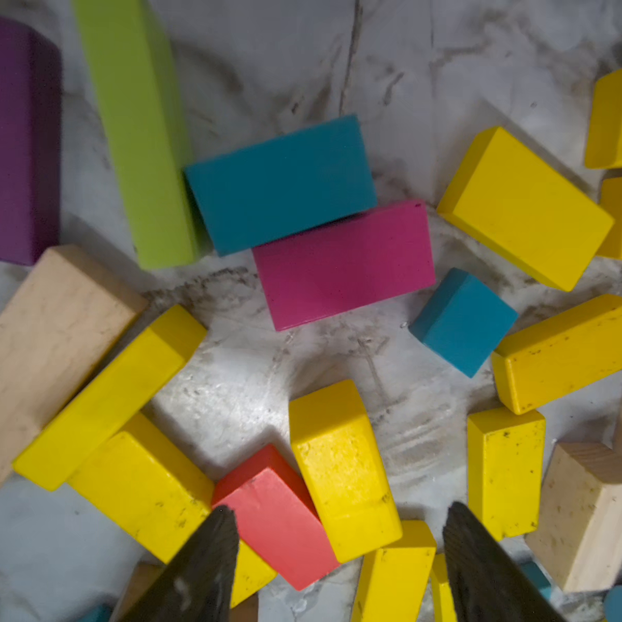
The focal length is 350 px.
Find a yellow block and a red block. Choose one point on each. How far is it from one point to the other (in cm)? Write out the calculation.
Yellow block: pixel (342, 468), depth ≈ 12.6 cm
Red block: pixel (274, 518), depth ≈ 14.3 cm
Difference across the image ≈ 3.8 cm
Depth difference = 14.3 − 12.6 = 1.7 cm
Straight-line distance = √(difference across the image² + depth difference²) = √(3.8² + 1.7²) = 4.2 cm
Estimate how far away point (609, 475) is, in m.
0.16
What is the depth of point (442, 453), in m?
0.17
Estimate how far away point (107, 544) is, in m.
0.15
